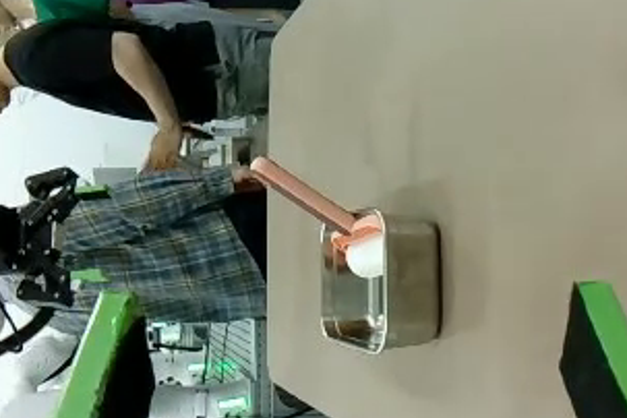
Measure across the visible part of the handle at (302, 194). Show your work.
Real span ≈ 10.7 cm
Edge pixels: (253, 161), (351, 227)
Span in the image = √((351 − 253)² + (227 − 161)²) = 118 px
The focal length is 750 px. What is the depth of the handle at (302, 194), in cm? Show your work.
Depth = focal length × real span ÷ span in the image = 750 × 10.7 ÷ 118 = 68.0 cm
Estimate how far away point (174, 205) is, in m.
1.43
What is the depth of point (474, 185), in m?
0.60
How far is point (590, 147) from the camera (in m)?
0.46
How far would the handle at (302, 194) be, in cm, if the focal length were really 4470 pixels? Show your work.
Depth = focal length × real span ÷ span in the image = 4470 × 10.7 ÷ 118 = 405.3 cm
